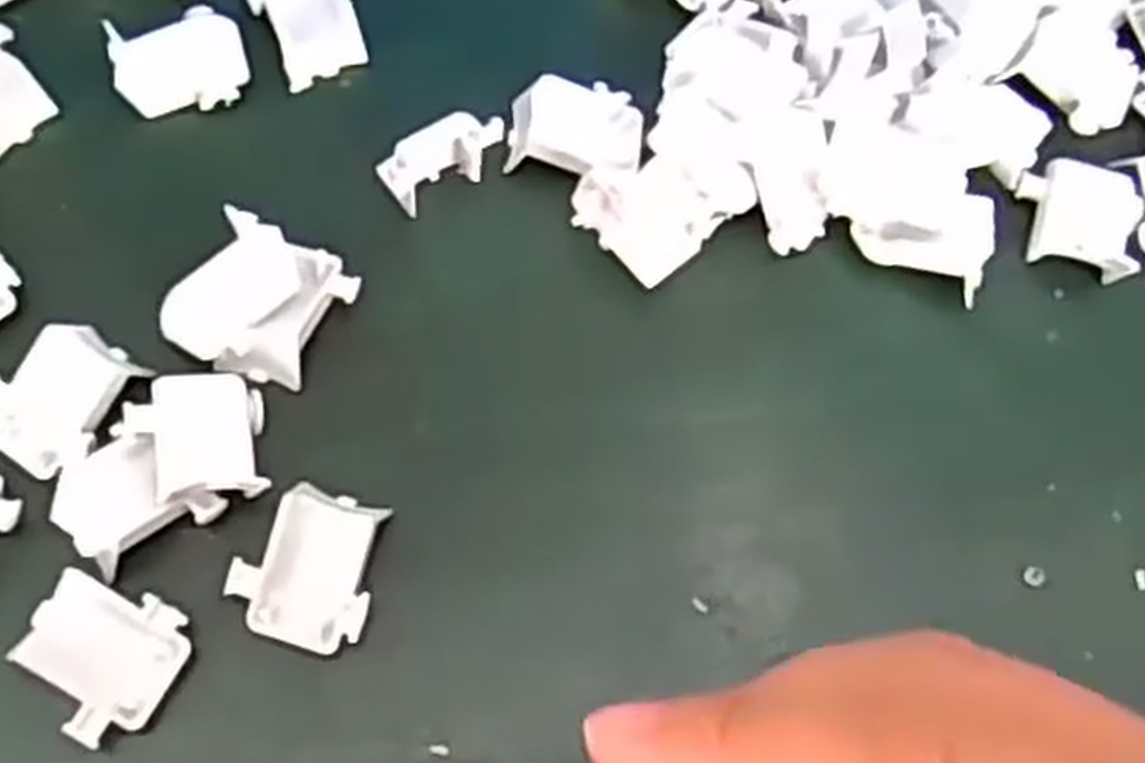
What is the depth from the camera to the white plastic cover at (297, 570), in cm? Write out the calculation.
Edge pixels: (342, 495), (293, 647)
Actual size parallel to the image plane: about 3.4 cm
Size in the image = sqrt((342 - 293)^2 + (647 - 495)^2) = 160 px
Focal length: about 1240 px
Distance = focal length * actual size / size in the image = 1240 * 3.4 / 160 = 26.4 cm
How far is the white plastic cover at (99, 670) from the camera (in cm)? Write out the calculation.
Edge pixels: (155, 594), (64, 734)
Actual size parallel to the image plane: about 3.4 cm
Size in the image = sqrt((155 - 64)^2 + (734 - 594)^2) = 167 px
Distance = focal length * actual size / size in the image = 1240 * 3.4 / 167 = 25.2 cm
